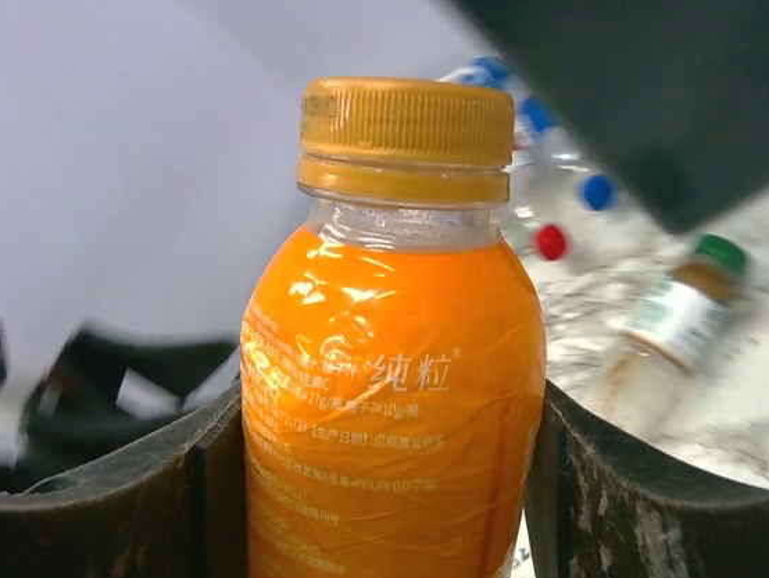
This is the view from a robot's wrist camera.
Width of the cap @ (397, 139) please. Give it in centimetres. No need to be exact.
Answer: 2 centimetres
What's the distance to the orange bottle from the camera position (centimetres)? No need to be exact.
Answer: 8 centimetres
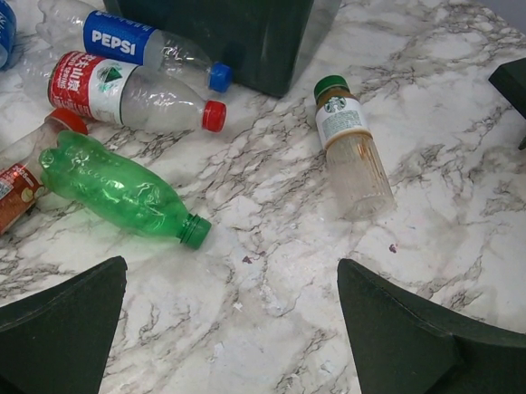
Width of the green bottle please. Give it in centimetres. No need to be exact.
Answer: 6 centimetres
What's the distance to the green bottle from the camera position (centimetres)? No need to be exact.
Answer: 31 centimetres
